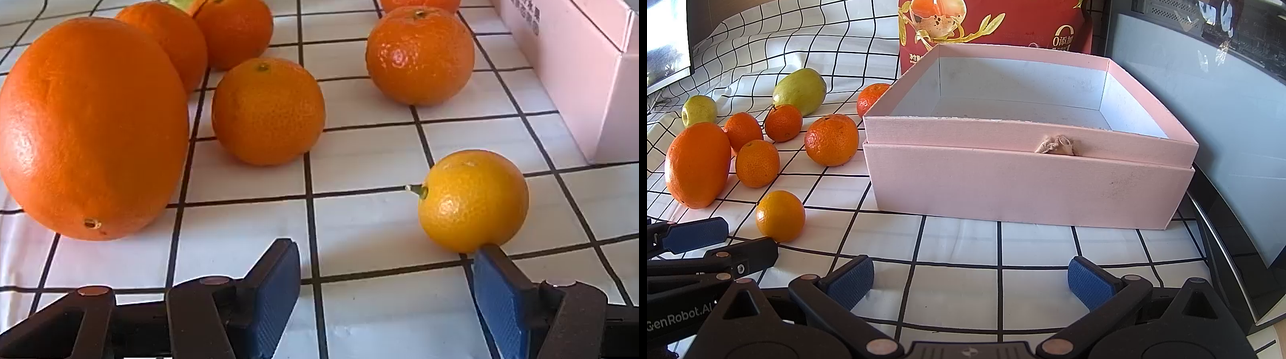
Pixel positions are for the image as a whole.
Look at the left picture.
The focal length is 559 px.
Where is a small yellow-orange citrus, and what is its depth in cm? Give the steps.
Position in the image: (473, 201)
Edges: (418, 214), (527, 186)
Span in pixels = √((527 - 418)² + (214 - 186)²) = 113 px
Physical span ≈ 3.5 cm
Distance = focal length · physical span / span in pixels = 559 · 3.5 / 113 = 17.3 cm
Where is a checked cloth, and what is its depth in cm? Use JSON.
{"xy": [368, 156], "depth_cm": 21.7}
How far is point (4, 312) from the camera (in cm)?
14.5
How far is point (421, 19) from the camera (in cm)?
23.1
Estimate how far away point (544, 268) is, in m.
0.172
